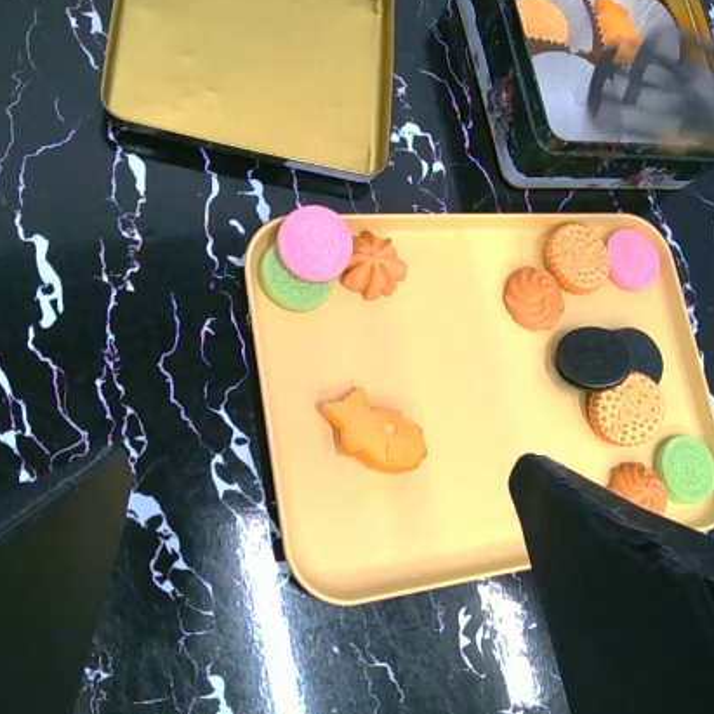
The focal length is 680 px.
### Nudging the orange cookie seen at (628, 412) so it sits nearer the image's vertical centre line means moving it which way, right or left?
left

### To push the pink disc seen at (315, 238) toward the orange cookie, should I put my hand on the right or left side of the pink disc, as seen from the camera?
left

